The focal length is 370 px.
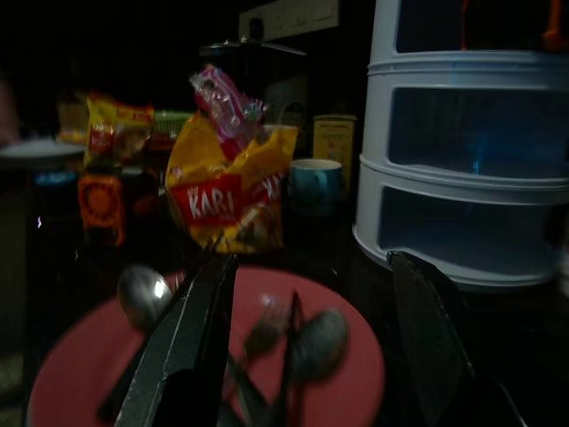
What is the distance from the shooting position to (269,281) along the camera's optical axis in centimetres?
34.5

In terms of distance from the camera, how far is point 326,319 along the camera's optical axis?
0.284m

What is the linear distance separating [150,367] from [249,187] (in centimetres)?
36.3

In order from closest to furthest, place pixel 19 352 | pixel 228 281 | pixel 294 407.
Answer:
pixel 228 281, pixel 294 407, pixel 19 352

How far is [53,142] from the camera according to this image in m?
0.996

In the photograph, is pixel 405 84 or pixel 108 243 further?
pixel 108 243

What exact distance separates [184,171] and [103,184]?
0.095 metres

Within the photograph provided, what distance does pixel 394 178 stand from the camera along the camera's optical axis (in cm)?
39.0

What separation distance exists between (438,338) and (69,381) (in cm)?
22.8

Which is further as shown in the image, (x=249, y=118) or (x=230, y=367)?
(x=249, y=118)

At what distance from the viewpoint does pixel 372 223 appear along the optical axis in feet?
1.387

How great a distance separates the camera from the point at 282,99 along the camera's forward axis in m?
0.602

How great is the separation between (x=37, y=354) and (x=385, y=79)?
388mm

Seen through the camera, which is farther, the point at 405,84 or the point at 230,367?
the point at 405,84

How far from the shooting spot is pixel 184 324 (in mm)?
73

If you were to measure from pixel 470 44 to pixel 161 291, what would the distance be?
13.78 inches

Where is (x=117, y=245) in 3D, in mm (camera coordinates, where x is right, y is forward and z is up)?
(-205, 447, -39)

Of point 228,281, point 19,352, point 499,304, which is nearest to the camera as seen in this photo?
point 228,281

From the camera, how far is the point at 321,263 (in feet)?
1.399

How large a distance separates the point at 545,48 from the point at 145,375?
0.358m

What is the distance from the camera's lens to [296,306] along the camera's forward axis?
31.1cm

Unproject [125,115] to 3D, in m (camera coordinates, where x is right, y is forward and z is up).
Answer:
(-0.361, 0.822, 0.222)

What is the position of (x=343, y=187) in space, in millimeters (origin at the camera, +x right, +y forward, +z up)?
(101, 627, 46)
